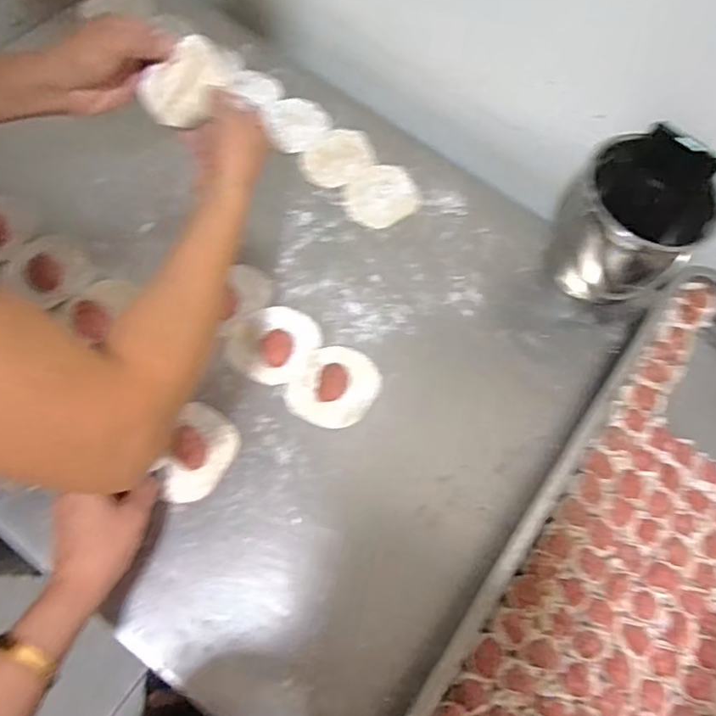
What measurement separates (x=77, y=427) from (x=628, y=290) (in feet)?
1.813

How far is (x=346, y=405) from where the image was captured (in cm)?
56.3

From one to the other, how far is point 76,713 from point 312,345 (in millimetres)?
977

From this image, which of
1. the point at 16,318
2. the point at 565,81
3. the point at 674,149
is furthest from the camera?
the point at 565,81

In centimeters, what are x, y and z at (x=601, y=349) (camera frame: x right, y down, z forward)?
(26.5, -1.0, 62.3)

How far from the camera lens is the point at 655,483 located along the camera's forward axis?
0.536 m

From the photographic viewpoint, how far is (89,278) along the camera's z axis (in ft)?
1.953

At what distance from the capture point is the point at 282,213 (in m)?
0.650

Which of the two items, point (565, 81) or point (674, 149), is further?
point (565, 81)

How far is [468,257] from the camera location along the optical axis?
0.650 metres

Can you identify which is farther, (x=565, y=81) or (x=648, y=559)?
(x=565, y=81)

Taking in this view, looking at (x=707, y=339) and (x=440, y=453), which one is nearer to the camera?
(x=440, y=453)

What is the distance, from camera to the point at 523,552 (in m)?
0.484

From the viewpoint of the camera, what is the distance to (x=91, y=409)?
1.110ft

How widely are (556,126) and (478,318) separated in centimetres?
24.2

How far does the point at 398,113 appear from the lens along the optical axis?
0.707m

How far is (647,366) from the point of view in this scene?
590 mm

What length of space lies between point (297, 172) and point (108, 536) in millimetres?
439

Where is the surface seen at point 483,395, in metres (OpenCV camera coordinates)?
(0.129, 0.039, 0.588)

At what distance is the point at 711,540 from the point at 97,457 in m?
0.516

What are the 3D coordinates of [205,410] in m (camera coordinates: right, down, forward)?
(-0.144, 0.049, 0.548)

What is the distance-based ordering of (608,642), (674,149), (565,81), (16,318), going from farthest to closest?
(565,81)
(674,149)
(608,642)
(16,318)

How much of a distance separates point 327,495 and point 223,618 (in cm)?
13.3
